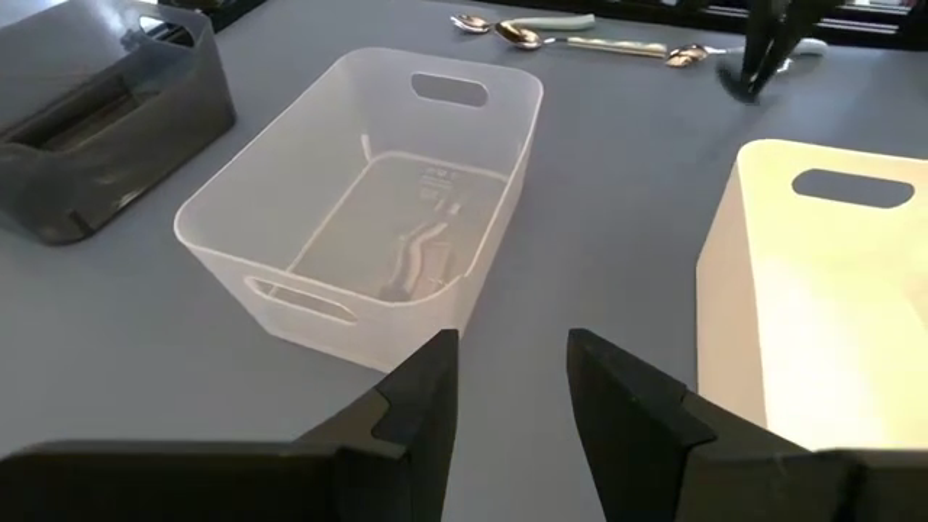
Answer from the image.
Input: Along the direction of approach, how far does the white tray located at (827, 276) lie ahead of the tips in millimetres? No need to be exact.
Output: 170 millimetres.
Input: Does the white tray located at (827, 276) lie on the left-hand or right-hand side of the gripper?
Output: Right.
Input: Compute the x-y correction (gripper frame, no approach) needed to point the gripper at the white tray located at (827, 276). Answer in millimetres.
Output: 209 millimetres right; 48 millimetres down.
